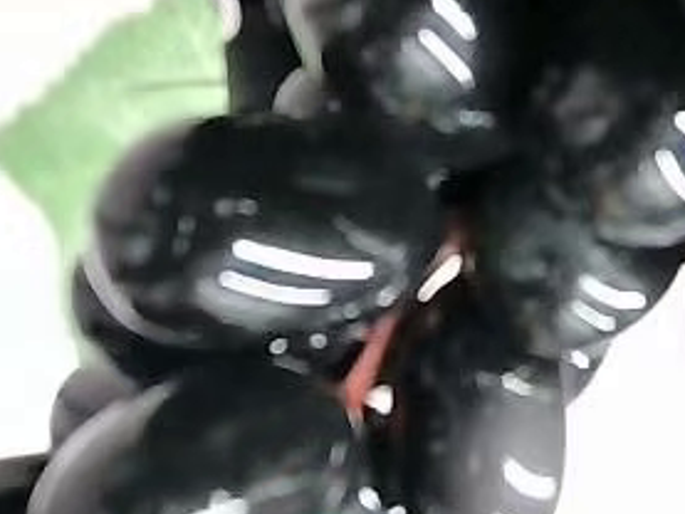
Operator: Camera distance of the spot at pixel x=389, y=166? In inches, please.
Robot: About 3.2 inches from the camera.
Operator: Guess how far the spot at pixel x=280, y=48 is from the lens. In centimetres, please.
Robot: 13.7 centimetres from the camera.
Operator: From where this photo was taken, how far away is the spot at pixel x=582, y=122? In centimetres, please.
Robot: Roughly 7.1 centimetres.
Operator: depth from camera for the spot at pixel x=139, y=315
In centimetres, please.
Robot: The camera is 7.9 centimetres from the spot at pixel x=139, y=315.
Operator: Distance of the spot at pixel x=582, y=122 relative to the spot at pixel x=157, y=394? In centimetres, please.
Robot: About 5.0 centimetres, straight-line.
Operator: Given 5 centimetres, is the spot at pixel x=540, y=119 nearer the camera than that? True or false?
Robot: False.
